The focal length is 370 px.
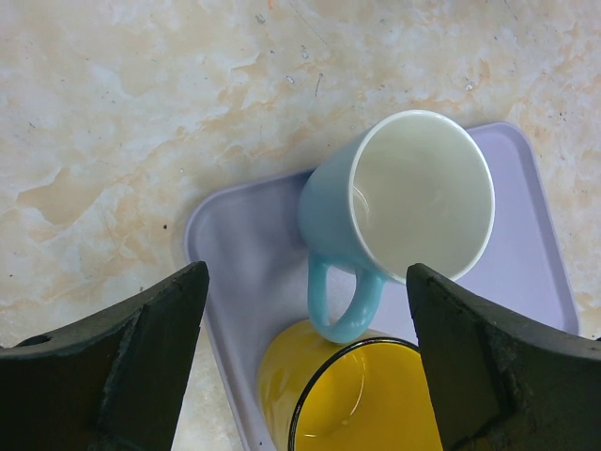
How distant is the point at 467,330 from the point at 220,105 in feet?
0.685

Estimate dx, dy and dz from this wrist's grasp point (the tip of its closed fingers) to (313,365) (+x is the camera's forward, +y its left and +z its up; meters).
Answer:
(0.018, -0.003, -0.044)

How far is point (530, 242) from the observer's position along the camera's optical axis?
1.073ft

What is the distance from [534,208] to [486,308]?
288mm

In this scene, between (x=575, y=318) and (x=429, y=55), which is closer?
(x=429, y=55)

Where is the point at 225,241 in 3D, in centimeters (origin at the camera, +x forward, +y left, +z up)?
(23.5, 5.1, -0.9)

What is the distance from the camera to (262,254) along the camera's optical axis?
24.3 centimetres

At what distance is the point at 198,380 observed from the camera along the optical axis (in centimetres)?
22.6

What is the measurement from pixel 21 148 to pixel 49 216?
41 mm

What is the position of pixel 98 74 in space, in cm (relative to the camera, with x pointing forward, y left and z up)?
(21.9, 12.5, 9.2)

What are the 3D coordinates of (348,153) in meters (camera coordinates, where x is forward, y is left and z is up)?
(0.166, -0.020, 0.033)

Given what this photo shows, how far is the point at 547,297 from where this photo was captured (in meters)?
0.329

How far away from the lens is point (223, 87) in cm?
24.5

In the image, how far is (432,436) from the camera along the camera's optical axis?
0.615 ft

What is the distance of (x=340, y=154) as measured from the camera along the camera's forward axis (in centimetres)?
18.1

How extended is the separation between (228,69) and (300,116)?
0.190ft

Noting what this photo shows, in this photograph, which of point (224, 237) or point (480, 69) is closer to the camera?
point (224, 237)

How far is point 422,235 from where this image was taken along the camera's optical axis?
0.681 ft

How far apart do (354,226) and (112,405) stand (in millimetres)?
104

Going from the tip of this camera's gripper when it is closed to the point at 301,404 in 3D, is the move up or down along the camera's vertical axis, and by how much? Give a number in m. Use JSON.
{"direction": "down", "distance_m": 0.058}

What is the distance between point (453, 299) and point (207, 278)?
0.096 m

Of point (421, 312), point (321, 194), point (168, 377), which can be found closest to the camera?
point (168, 377)

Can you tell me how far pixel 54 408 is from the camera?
62 mm

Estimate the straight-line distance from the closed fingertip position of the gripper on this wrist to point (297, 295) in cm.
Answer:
10.3

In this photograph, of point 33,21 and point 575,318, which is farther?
point 575,318

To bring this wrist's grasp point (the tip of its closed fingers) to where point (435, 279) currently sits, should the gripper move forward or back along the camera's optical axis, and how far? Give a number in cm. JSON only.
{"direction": "back", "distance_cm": 2.8}

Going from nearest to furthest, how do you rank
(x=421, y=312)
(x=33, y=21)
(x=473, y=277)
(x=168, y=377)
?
(x=168, y=377), (x=421, y=312), (x=33, y=21), (x=473, y=277)
